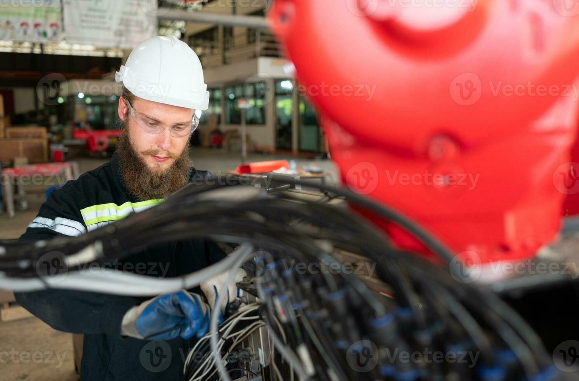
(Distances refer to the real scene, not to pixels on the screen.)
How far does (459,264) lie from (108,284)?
446mm

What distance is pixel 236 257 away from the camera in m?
0.64

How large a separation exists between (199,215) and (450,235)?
331mm

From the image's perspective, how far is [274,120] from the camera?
14.4 m

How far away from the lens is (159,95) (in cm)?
133

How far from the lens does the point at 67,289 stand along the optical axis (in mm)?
842

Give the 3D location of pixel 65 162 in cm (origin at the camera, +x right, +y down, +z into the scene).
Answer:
(-339, -43, 653)

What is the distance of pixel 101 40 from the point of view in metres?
4.79

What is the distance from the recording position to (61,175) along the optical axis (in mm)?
6484

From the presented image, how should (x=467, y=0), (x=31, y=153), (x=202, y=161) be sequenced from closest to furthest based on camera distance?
(x=467, y=0) → (x=31, y=153) → (x=202, y=161)

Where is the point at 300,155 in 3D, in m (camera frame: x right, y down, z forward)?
(0.33, -1.07, 13.21)

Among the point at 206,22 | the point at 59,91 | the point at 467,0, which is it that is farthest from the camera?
the point at 59,91

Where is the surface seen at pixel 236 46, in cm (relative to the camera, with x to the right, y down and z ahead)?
(-178, -486, 1459)

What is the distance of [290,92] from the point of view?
13.1m

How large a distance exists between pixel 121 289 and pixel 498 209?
514 millimetres

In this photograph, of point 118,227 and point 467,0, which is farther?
point 118,227

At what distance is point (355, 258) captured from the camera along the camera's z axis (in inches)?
26.8

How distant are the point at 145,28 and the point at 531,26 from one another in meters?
5.03

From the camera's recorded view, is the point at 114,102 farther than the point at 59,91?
No

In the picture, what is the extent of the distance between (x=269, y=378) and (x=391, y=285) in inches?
26.6

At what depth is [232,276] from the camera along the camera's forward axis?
70cm

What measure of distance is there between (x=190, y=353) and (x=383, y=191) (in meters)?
0.70
